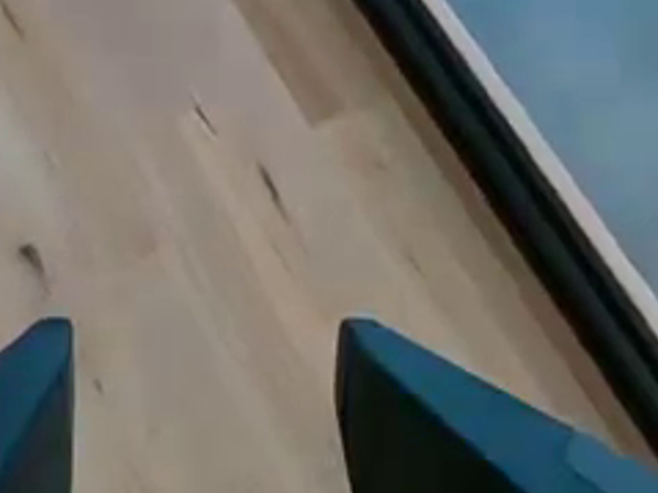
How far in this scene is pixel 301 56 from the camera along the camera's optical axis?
45.5 centimetres

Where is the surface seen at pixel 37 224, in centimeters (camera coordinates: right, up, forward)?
(-13.4, 1.0, 39.9)

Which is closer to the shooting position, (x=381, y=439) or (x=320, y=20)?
(x=381, y=439)

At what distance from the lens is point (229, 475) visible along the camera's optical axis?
383mm

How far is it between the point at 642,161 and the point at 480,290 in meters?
1.087

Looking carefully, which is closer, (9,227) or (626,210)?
(9,227)

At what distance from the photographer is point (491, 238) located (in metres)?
0.442

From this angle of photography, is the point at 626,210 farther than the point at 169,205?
Yes

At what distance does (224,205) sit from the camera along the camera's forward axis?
42.1 centimetres

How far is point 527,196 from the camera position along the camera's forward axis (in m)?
0.441

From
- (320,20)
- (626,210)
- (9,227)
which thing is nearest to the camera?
(9,227)

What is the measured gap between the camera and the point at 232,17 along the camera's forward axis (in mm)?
454

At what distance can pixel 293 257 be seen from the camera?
0.420m

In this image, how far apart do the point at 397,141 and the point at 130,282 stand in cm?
14.7

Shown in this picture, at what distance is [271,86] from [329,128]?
3.5cm

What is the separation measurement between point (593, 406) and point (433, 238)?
0.324 feet

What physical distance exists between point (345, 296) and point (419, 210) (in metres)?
0.056

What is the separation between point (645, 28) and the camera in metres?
1.522

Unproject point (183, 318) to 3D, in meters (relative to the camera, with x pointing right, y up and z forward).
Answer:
(-0.066, -0.032, 0.400)

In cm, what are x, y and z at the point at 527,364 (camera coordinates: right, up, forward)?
(8.4, -5.2, 42.6)

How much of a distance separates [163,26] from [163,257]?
0.123 meters

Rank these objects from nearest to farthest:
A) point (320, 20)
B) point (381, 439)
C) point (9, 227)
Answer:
point (381, 439), point (9, 227), point (320, 20)

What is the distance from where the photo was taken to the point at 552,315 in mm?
435
